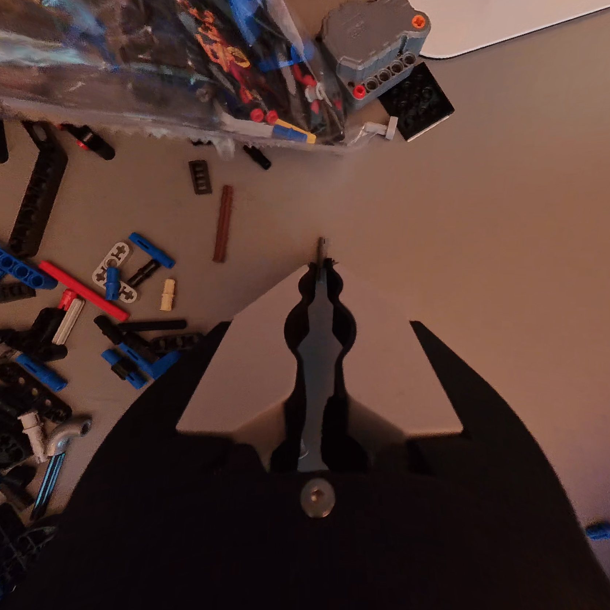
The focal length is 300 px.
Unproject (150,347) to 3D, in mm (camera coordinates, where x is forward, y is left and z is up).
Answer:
(148, 74, -20)

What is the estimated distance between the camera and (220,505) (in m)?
0.05

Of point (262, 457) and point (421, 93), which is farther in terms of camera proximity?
point (421, 93)

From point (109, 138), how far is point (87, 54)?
0.354 feet

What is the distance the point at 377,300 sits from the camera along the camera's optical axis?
0.10 meters

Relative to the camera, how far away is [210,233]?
154mm

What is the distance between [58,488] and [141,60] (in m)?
0.18

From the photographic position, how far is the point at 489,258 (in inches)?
6.15

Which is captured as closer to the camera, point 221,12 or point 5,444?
point 221,12

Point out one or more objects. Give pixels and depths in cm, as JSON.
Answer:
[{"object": "grey motor block", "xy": [377, 44], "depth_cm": 13.3}]

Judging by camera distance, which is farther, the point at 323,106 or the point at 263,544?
the point at 323,106

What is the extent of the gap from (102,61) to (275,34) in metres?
0.07

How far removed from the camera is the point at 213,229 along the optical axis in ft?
0.51

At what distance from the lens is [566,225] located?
0.514 feet

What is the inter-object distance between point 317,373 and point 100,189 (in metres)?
0.14

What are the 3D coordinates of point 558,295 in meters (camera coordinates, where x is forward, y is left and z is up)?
(0.156, -0.142, 0.005)

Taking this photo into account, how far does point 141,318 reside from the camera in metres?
0.15

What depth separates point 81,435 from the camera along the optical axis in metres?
0.15
